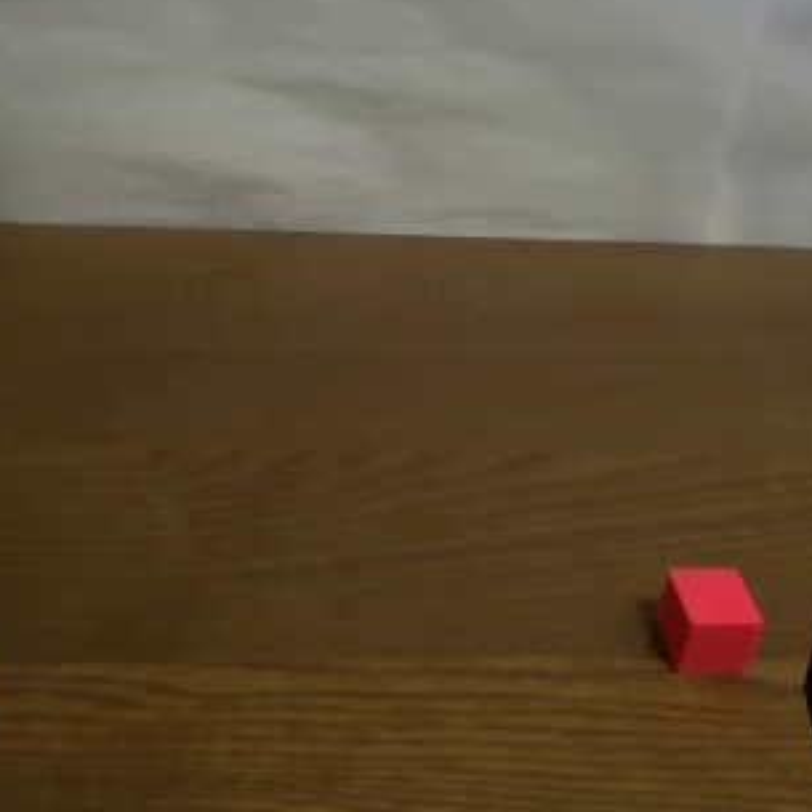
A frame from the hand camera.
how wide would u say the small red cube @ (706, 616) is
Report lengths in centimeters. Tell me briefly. Edge to edge, the small red cube @ (706, 616) spans 3.5 cm.
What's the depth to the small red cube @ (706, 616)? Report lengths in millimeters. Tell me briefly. Relative to the camera, the small red cube @ (706, 616) sits at a depth of 300 mm.
